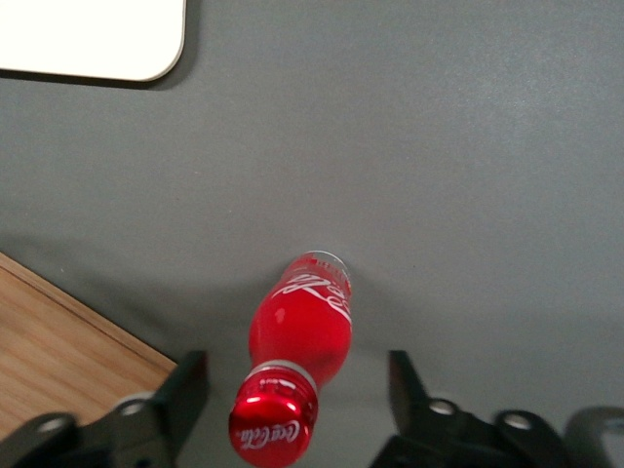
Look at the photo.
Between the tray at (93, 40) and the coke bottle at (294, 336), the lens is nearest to the coke bottle.
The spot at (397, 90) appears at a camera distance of 28.1 centimetres.
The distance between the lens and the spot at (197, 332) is 31.8 centimetres.
